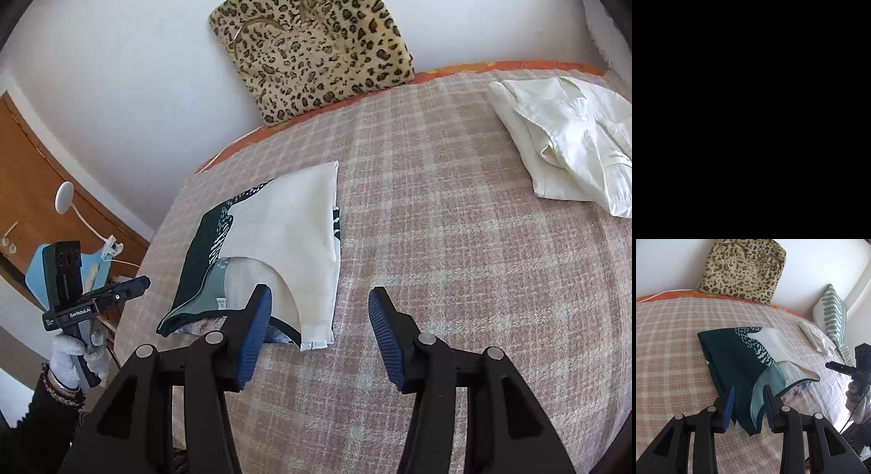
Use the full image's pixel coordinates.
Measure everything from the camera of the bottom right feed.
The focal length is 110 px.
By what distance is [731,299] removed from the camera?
0.424m

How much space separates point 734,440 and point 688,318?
300 mm

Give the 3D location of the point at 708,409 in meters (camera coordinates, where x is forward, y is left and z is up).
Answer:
(0.070, 0.032, -0.038)

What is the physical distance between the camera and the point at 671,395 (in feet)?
0.442

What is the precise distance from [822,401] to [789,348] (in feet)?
0.645

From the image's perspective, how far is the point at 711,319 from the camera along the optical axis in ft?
0.926

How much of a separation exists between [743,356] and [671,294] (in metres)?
0.400

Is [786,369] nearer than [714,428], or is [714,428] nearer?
[714,428]

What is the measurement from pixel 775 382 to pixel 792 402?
0.075m

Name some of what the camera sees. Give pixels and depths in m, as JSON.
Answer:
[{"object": "checked bed blanket", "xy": [657, 340], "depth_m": 0.174}]

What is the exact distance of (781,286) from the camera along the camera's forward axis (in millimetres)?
580

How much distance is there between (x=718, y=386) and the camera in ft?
0.571

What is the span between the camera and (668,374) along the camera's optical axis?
151 mm

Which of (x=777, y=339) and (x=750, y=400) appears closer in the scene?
(x=750, y=400)

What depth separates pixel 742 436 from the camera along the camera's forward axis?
0.145 meters

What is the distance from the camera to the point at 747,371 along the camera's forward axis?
0.632 feet

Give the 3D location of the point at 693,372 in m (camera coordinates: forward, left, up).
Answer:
(0.178, 0.107, -0.028)

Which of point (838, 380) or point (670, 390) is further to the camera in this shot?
point (838, 380)
